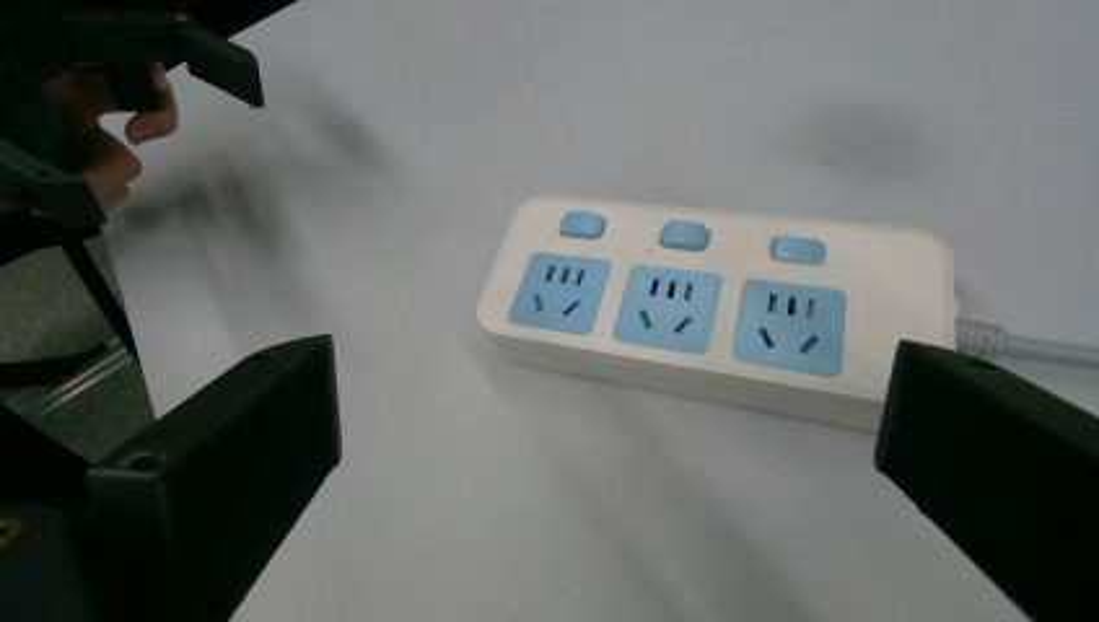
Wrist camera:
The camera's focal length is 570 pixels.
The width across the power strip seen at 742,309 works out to 7.2cm.
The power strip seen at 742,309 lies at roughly 20.0cm from the camera.
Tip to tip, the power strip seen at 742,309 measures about 16.4cm.
